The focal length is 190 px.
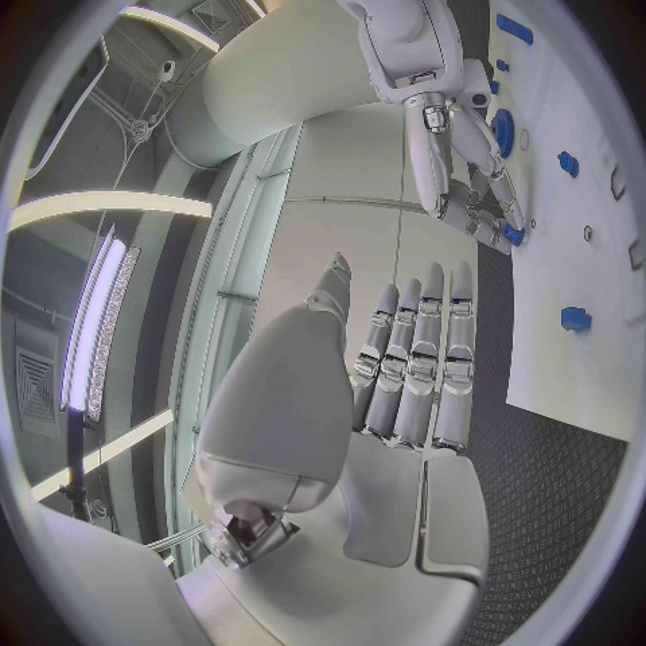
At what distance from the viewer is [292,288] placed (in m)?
1.150

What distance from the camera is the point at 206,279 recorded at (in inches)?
63.00

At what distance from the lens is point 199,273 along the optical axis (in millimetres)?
1466

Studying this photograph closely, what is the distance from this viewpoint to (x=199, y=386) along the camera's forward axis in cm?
161.8

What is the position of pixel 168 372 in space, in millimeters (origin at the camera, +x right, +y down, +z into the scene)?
(-1445, 336, 1291)

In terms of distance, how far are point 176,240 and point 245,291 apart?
876mm

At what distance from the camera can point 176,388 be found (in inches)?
52.59

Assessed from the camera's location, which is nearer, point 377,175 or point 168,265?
point 377,175

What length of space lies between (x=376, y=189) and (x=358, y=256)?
397 millimetres

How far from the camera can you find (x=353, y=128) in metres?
1.118

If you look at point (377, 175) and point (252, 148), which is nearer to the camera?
point (377, 175)

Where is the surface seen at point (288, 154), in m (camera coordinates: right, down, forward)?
(-0.466, -1.716, 1.859)

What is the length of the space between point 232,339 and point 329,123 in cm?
191.5

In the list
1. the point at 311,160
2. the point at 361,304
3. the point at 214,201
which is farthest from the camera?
the point at 214,201

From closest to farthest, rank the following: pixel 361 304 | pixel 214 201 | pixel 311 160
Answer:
pixel 361 304 < pixel 311 160 < pixel 214 201

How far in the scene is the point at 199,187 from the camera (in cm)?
152.4

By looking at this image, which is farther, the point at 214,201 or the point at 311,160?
the point at 214,201

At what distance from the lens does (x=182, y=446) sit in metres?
1.403

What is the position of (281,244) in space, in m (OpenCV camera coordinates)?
(-0.316, -0.471, 1.231)

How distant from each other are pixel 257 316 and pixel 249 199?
1.516 m

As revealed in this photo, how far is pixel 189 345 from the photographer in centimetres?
148.3

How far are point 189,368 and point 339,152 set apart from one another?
2032 mm

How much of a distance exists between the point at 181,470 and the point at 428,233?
270.8 cm
